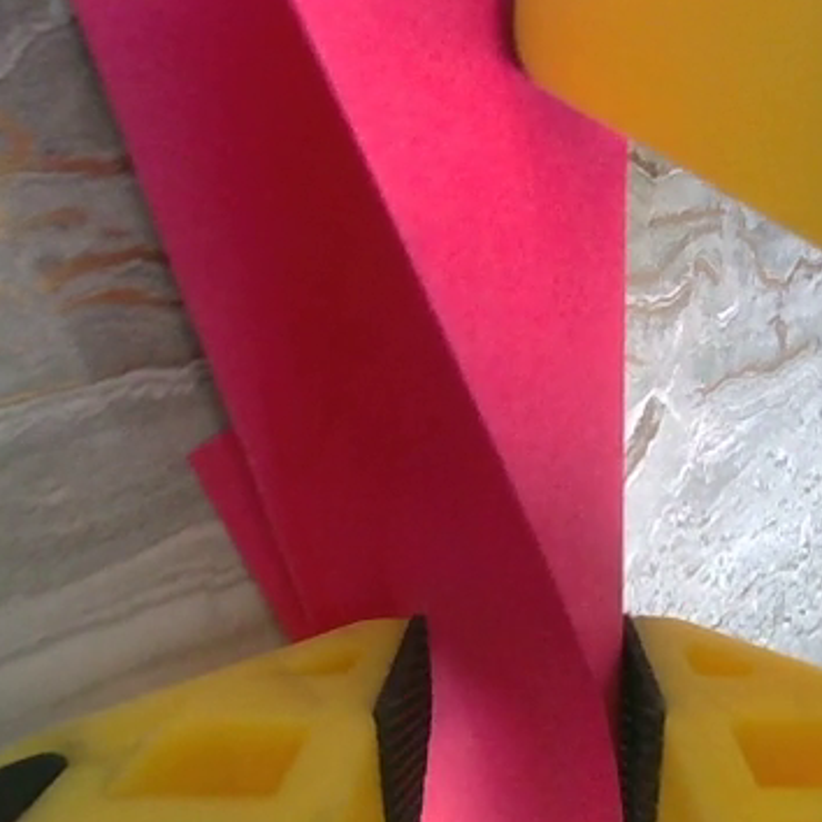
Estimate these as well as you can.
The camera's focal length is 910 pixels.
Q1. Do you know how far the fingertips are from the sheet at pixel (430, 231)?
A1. Distance is 4.9cm.

